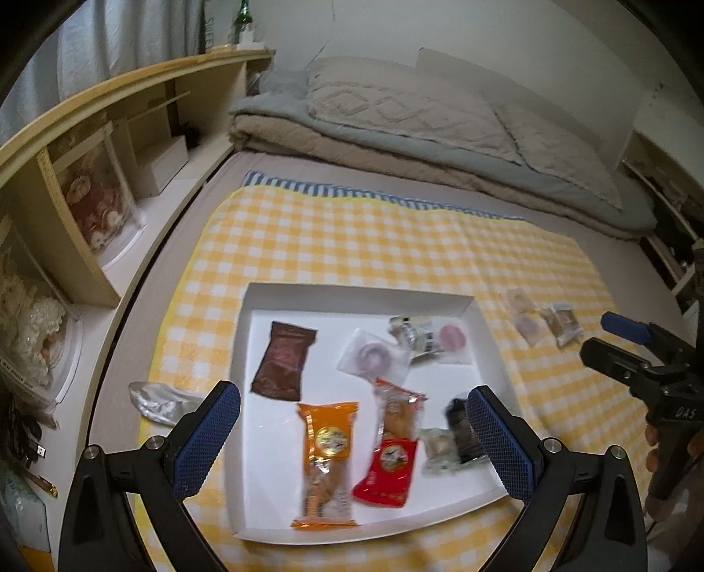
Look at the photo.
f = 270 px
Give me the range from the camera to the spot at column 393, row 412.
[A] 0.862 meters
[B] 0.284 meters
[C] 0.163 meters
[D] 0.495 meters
[B]
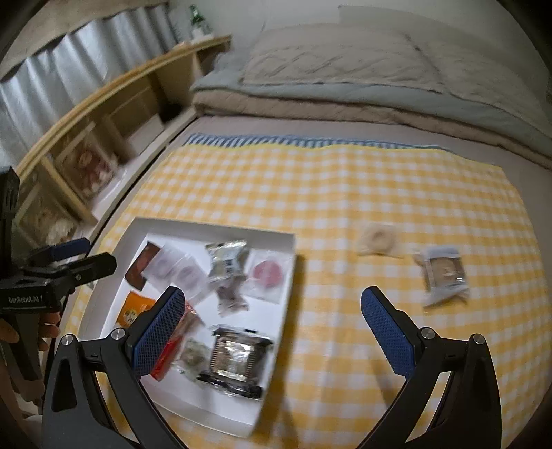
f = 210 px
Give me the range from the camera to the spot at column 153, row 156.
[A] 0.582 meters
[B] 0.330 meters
[A]
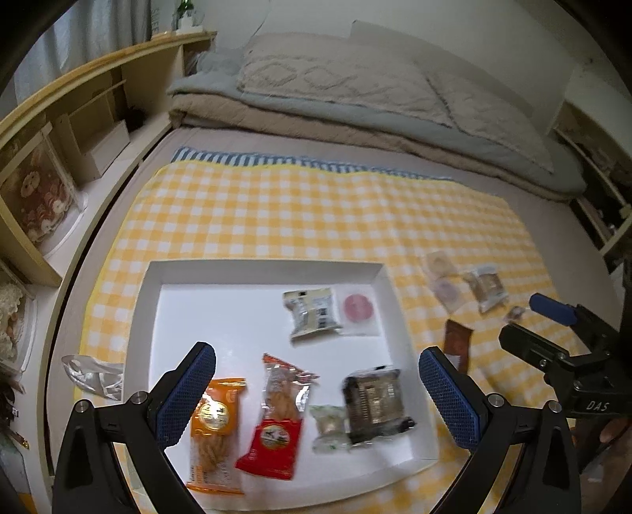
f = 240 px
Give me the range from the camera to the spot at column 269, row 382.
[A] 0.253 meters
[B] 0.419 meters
[A]
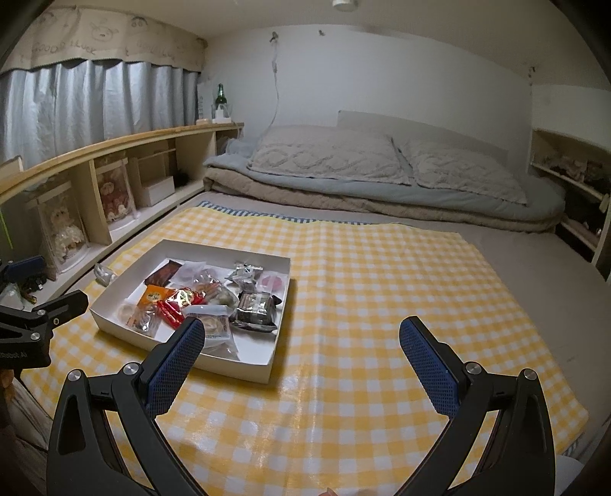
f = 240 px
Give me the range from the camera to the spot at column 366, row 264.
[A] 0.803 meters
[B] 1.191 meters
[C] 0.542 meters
[C]
